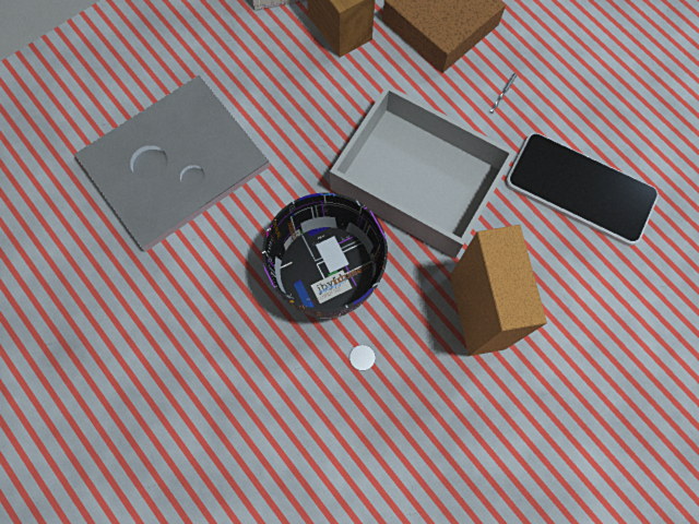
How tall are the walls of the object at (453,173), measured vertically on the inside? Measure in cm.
3.9 cm
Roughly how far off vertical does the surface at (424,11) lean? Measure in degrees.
90°
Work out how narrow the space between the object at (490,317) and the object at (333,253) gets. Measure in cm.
6.7 cm
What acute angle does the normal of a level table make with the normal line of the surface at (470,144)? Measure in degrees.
90°
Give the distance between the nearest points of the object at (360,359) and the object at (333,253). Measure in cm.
3.2 cm
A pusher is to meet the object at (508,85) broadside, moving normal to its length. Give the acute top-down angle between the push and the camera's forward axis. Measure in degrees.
58°
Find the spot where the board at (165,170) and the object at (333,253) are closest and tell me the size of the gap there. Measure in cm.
7.7 cm
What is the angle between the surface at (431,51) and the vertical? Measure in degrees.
0°
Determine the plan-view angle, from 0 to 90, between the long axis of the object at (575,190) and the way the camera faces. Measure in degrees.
65°
